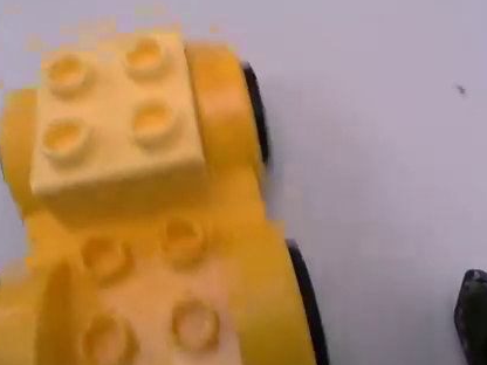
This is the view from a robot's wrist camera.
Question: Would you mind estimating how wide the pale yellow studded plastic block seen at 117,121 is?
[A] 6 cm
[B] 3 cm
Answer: [B]

